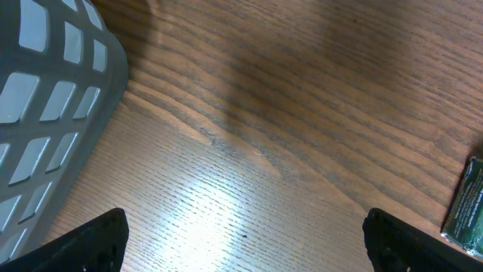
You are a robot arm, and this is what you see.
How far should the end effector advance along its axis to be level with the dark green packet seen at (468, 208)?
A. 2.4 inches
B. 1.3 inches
A
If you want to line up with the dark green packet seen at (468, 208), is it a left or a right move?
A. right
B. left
A
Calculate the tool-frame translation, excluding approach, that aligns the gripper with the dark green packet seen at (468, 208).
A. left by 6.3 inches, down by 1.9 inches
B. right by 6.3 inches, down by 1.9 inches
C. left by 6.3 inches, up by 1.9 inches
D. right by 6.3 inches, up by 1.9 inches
B
